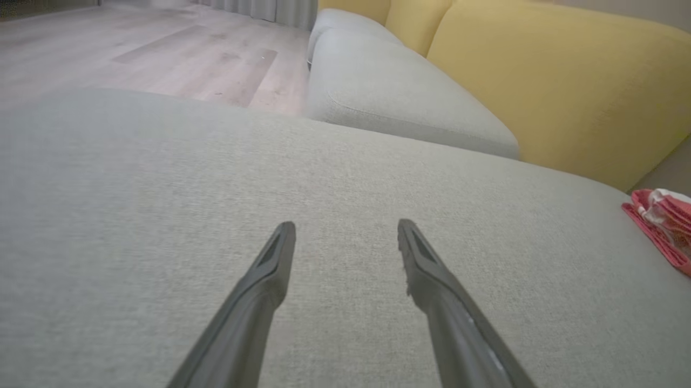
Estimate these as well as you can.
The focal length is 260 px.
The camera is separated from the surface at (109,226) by 17.6 centimeters.
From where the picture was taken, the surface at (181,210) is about 19.8 centimeters away.
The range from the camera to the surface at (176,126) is 28.7 centimeters.
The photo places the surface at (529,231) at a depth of 28.0 centimeters.
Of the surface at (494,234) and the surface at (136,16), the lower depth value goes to the surface at (494,234).
